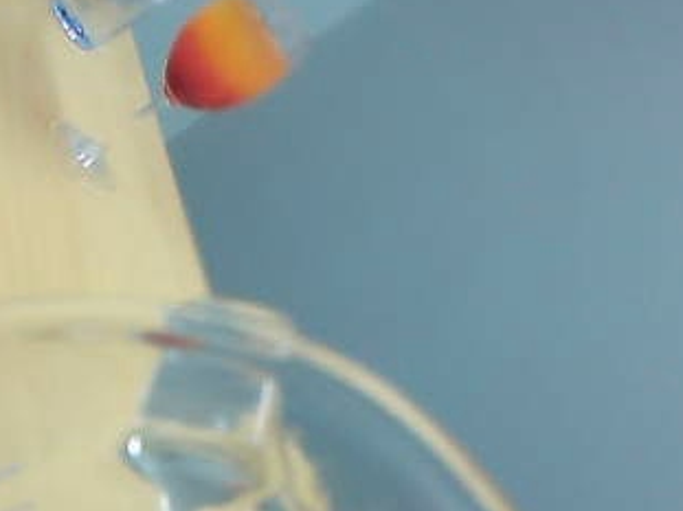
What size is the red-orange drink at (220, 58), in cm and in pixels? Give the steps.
Physical span ~ 9.0 cm
Edge pixels: (168, 93), (269, 26)
Span in pixels = sqrt((269 - 168)**2 + (93 - 26)**2) = 121 px
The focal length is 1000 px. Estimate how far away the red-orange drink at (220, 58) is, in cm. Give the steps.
Depth = focal length * physical span / span in pixels = 1000 * 9.0 / 121 = 74.4 cm
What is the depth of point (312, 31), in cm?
255.0
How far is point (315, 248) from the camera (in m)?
2.239
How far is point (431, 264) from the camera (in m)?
2.024
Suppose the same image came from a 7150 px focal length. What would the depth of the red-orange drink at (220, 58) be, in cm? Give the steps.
Depth = focal length * physical span / span in pixels = 7150 * 9.0 / 121 = 531.8 cm
